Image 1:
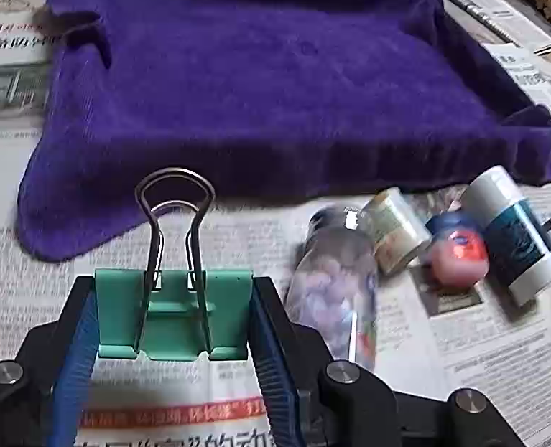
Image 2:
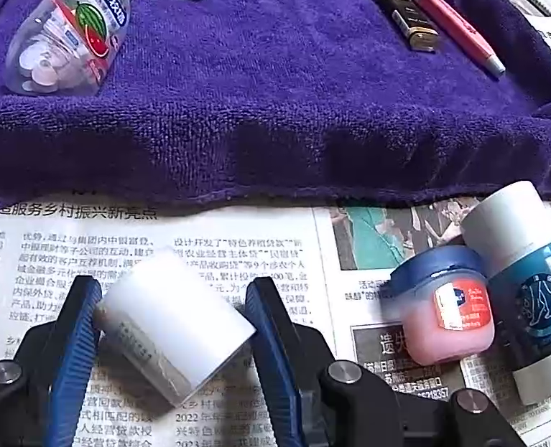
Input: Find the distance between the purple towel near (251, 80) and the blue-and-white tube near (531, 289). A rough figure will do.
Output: 14 centimetres
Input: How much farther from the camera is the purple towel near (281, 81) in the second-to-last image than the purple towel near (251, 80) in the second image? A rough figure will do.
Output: 10 centimetres
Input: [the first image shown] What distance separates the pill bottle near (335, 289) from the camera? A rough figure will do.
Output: 17 centimetres
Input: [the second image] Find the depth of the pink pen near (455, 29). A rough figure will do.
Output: 25 centimetres
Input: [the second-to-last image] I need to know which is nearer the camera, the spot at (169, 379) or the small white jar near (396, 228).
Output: the spot at (169, 379)
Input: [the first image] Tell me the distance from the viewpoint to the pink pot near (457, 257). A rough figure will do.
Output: 21 centimetres
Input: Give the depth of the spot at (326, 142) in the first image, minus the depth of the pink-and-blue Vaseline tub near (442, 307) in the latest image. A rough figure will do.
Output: 8 centimetres
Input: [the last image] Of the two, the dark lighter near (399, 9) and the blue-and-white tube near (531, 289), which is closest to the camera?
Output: the blue-and-white tube
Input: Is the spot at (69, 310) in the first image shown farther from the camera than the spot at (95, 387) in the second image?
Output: no
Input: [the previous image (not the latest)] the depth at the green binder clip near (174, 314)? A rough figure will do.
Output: 11 centimetres
